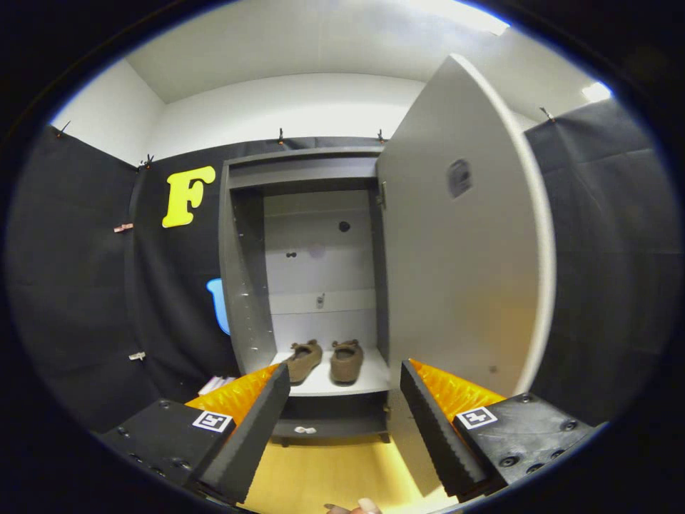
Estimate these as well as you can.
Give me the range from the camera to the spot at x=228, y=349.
754 mm
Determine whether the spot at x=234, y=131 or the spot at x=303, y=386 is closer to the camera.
the spot at x=303, y=386
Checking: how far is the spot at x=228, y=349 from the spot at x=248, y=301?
405 mm
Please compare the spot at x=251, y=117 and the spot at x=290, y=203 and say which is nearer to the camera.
the spot at x=290, y=203
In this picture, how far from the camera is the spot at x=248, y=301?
539 mm
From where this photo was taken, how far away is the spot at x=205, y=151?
824 mm
